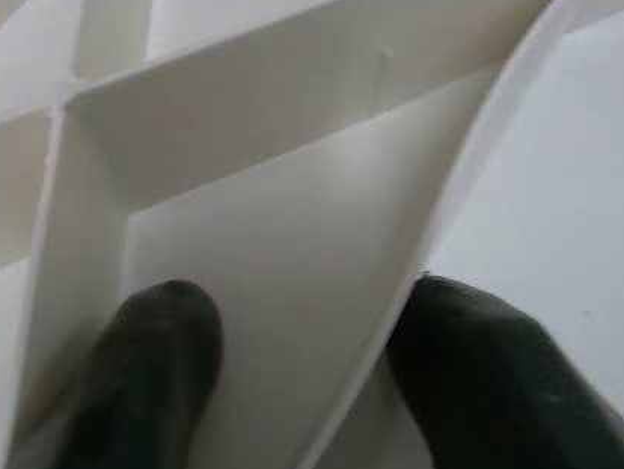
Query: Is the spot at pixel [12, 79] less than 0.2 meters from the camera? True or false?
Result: true
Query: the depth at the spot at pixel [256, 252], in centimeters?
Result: About 11.4 centimeters from the camera.
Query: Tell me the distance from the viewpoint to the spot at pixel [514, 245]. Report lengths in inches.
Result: Its depth is about 4.3 inches.
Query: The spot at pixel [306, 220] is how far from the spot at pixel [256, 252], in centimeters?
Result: Approximately 1.1 centimeters.
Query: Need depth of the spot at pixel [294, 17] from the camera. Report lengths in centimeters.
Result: About 9.8 centimeters.
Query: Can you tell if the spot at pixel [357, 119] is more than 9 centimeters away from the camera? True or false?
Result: true
